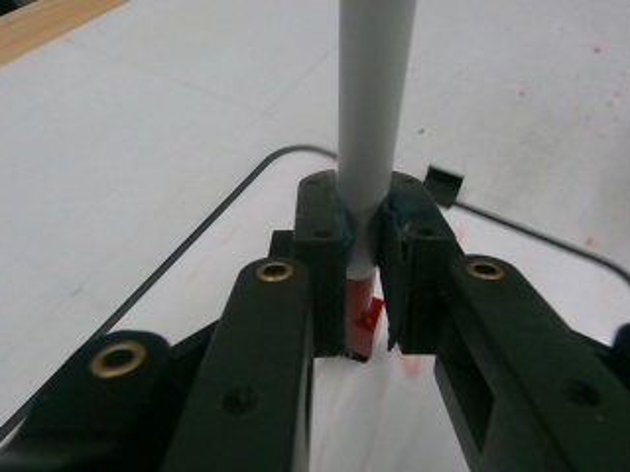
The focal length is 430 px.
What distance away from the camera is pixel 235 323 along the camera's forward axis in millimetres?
65

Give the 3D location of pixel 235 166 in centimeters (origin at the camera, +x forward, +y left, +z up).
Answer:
(19.6, 3.6, 3.2)

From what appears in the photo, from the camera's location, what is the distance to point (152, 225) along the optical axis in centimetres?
17.5

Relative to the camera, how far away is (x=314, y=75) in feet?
0.789

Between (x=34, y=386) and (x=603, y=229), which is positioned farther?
(x=603, y=229)

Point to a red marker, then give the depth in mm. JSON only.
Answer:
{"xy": [369, 148], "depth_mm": 88}

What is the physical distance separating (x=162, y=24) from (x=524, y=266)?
0.261 meters

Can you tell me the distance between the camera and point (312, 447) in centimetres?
11.9

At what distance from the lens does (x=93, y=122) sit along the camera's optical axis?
216 mm

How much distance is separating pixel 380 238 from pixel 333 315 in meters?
0.027

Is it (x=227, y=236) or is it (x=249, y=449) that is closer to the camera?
(x=249, y=449)

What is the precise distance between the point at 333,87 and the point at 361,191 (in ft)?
0.512

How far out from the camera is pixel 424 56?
25.2 centimetres

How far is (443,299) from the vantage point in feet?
0.262

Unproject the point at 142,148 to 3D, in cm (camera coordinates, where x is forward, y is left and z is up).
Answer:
(20.4, 8.1, 4.1)

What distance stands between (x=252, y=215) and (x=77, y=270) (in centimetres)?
6.8

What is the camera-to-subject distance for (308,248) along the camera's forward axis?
8.3 cm

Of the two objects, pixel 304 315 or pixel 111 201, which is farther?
pixel 111 201
